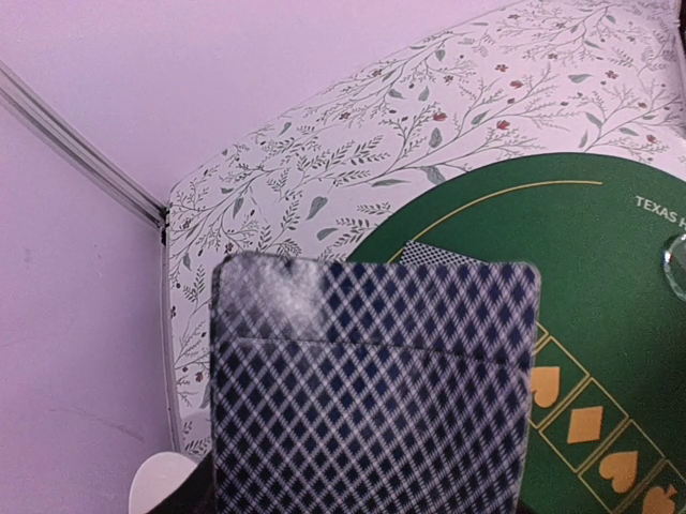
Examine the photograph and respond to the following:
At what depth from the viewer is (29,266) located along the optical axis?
29.6 centimetres

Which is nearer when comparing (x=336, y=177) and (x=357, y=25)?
(x=336, y=177)

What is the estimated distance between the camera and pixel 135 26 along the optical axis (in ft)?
1.116

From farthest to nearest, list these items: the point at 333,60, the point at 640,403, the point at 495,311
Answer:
1. the point at 333,60
2. the point at 640,403
3. the point at 495,311

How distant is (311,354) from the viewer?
6.1 centimetres

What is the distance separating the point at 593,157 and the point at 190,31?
0.477 metres

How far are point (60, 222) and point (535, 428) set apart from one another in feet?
1.753

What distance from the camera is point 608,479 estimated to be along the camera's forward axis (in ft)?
0.552

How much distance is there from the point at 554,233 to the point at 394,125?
0.222 meters

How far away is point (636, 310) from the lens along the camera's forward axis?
212 mm

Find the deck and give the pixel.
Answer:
(437,255)

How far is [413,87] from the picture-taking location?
42.8 centimetres

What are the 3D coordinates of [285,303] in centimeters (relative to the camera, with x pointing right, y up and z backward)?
(-1.0, -0.9, -6.3)

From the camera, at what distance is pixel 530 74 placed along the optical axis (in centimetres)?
36.5

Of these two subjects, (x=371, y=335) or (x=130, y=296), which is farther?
(x=130, y=296)

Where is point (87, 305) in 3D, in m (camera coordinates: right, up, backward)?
(-0.298, -0.063, -0.357)

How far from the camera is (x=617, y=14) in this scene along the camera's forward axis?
35.7cm

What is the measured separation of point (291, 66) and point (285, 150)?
0.407 ft
